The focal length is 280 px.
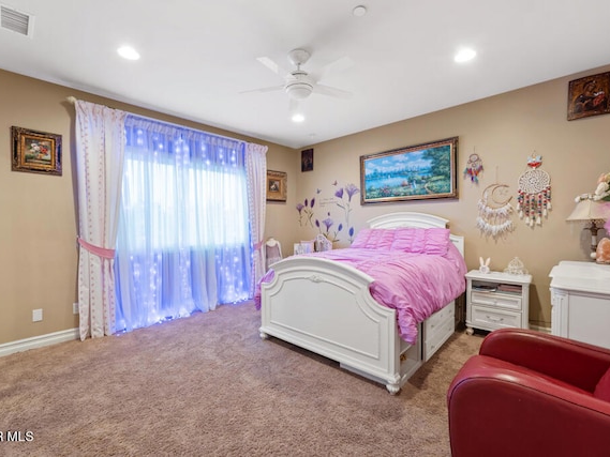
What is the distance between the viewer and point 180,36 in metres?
2.04

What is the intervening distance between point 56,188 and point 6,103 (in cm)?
81

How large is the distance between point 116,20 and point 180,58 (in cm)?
51

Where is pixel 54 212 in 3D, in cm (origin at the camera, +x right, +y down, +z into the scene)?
(-248, -16, 266)

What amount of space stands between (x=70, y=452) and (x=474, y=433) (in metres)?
1.89

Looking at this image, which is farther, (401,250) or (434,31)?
(401,250)

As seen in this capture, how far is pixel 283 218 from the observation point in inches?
195

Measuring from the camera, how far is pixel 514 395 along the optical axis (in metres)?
0.92

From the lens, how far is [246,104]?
10.6ft

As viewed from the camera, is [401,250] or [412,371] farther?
[401,250]

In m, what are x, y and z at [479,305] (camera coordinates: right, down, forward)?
(1.80, 0.80, 2.95)

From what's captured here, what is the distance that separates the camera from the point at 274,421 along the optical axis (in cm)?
166

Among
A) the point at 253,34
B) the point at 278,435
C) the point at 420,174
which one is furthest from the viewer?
the point at 420,174

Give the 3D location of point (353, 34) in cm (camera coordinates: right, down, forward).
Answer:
(35, -143, 207)

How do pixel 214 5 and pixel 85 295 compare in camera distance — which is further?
pixel 85 295

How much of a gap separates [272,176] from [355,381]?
11.4 ft

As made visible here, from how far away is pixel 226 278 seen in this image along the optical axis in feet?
13.2

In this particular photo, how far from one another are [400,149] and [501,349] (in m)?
2.98

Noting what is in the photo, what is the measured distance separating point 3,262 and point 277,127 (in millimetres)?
3361

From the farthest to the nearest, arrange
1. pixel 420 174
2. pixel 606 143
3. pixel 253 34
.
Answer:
pixel 420 174 → pixel 606 143 → pixel 253 34

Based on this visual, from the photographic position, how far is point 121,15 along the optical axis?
181cm

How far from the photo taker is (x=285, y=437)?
153cm

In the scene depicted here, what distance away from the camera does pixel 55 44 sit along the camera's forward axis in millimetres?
2082
